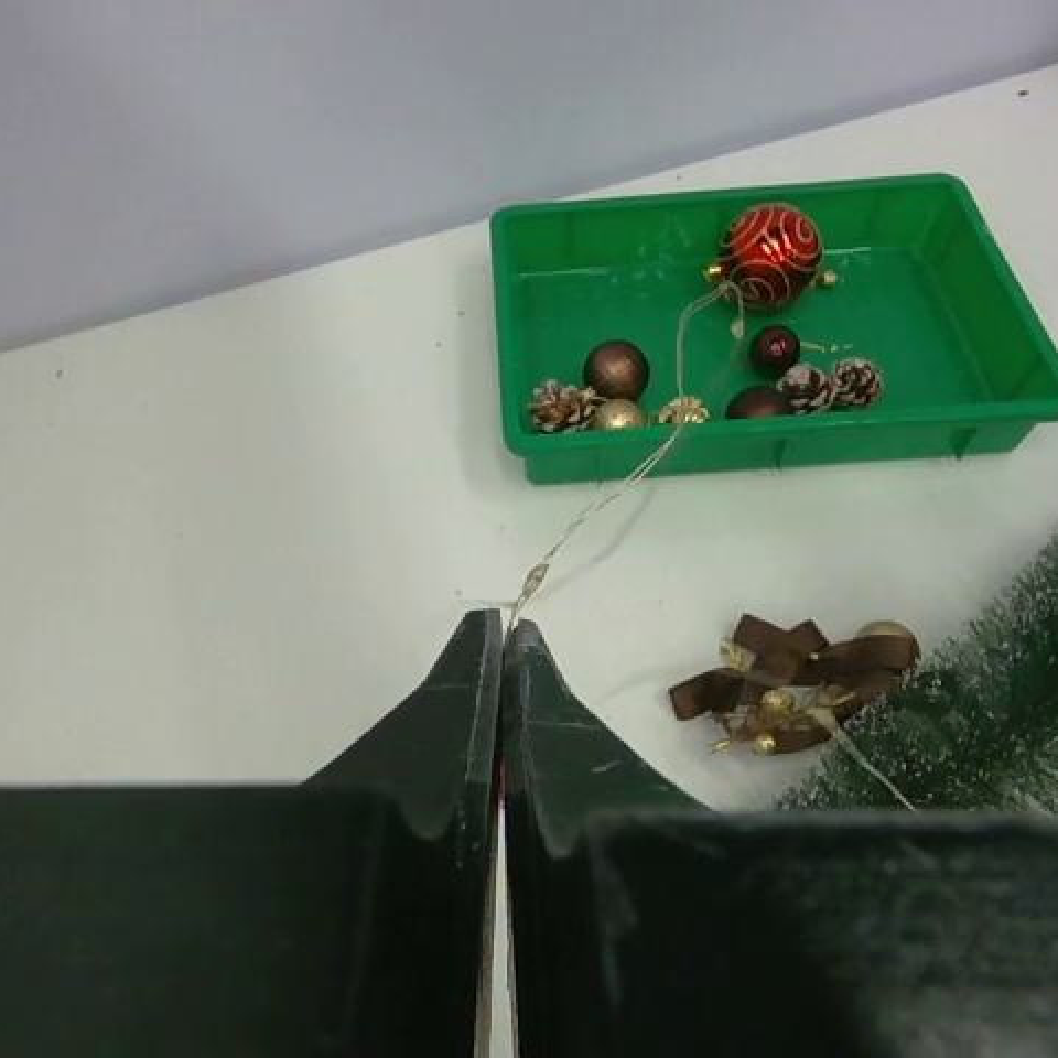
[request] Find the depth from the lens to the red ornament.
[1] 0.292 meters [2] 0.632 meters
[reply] 2
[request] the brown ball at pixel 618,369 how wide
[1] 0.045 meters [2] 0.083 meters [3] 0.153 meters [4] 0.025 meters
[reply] 1
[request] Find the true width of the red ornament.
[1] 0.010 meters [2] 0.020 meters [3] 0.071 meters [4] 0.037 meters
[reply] 3
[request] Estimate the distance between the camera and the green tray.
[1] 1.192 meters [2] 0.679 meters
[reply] 2
